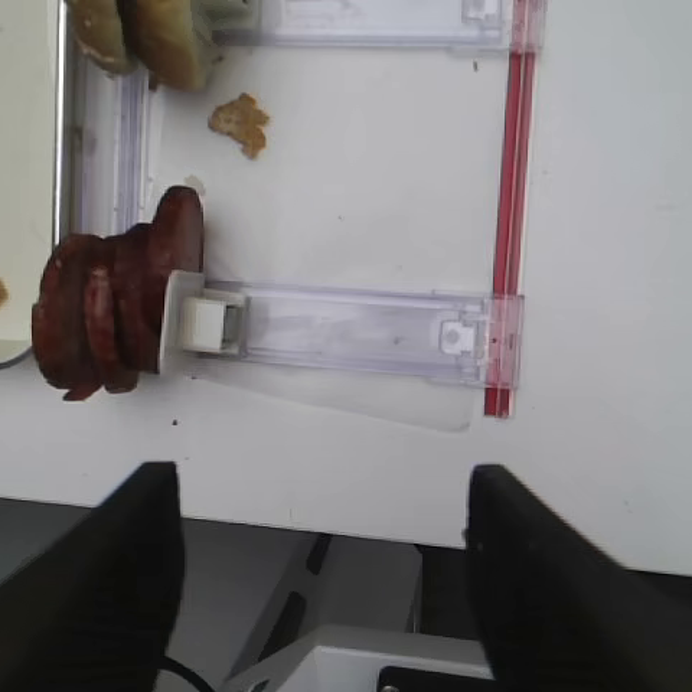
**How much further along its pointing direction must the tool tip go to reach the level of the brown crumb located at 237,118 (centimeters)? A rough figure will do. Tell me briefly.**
Estimated 21 centimetres.

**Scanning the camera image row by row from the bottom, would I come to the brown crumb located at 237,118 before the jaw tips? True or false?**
False.

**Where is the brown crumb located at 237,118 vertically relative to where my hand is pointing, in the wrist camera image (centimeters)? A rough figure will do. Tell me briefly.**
Jog 5 centimetres up.

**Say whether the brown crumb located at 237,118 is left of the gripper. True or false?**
true

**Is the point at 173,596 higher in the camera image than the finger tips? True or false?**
False.

